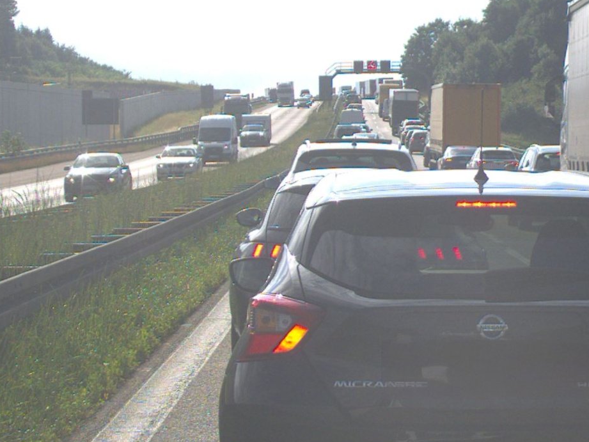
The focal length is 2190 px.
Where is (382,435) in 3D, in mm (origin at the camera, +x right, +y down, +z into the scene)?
(270, 652, 6727)

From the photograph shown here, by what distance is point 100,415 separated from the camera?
1268cm

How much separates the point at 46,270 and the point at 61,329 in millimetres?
2229

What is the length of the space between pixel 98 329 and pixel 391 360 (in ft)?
25.9

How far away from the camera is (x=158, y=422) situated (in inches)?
494

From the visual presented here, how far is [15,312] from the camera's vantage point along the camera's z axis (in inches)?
525

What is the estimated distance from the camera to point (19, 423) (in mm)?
10765

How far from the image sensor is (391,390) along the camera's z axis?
6727 millimetres

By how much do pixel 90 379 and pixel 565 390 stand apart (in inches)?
293

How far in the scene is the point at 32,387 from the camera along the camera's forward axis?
457 inches

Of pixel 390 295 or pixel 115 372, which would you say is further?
pixel 115 372

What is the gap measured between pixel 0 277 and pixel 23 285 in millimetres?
473

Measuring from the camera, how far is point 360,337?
671cm

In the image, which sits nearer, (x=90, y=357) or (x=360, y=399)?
(x=360, y=399)

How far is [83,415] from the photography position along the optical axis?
491 inches

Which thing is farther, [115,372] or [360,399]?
[115,372]

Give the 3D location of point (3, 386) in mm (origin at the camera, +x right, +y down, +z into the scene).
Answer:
(-1412, 800, 10723)

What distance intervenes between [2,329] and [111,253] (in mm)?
6888

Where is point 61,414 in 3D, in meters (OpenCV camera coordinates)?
(-1.24, 1.02, 11.74)

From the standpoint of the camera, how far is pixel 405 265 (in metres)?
6.73

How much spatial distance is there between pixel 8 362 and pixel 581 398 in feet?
15.8
